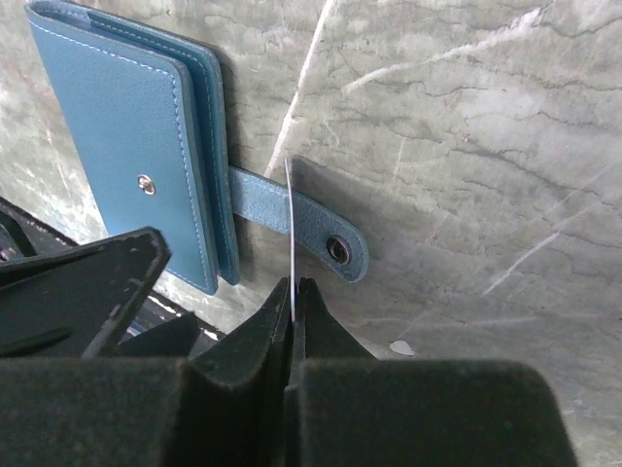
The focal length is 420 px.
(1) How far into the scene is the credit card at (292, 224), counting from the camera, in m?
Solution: 0.146
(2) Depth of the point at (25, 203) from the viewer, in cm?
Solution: 31.1
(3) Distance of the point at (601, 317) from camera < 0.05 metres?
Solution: nope
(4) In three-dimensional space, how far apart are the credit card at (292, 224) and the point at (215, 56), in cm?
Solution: 5.8
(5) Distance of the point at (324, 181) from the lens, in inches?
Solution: 5.2
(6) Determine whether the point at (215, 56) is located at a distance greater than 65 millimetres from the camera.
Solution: yep
